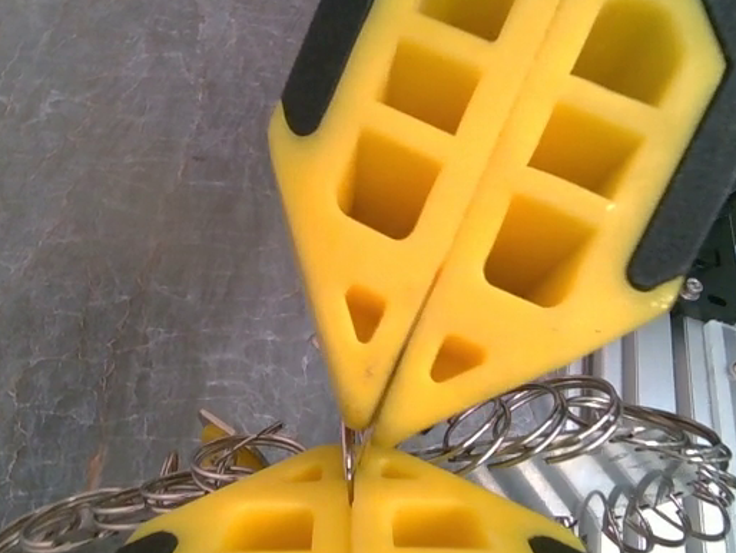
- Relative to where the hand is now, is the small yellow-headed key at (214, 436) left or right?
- Should be left.
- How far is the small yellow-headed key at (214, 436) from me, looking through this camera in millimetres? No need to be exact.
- I'd estimate 241 millimetres.
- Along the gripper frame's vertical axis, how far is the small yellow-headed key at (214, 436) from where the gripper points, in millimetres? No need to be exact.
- Move the gripper 100 millimetres down.
